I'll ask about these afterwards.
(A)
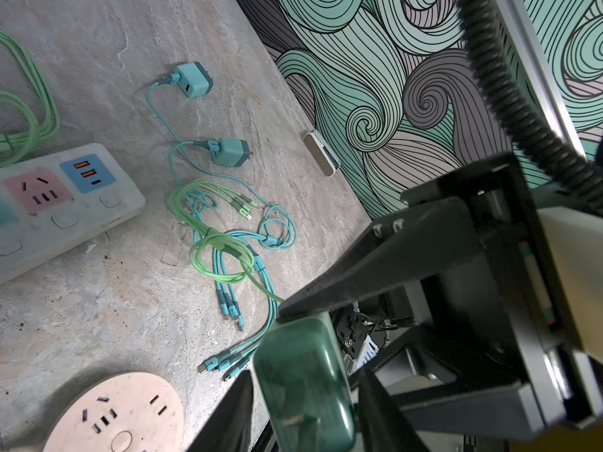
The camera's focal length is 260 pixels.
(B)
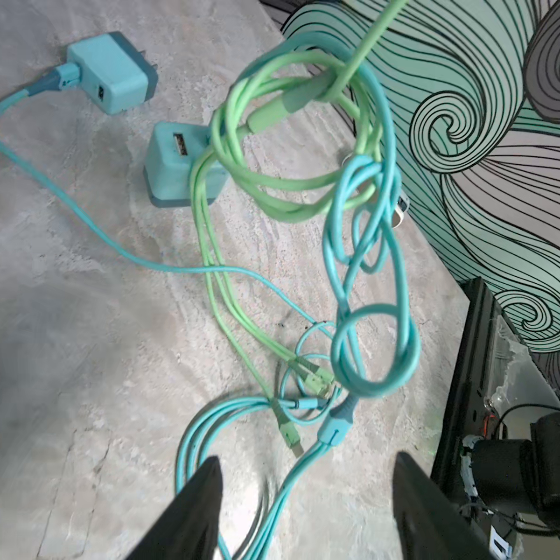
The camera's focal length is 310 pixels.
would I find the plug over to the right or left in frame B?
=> left
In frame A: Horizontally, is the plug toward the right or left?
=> left
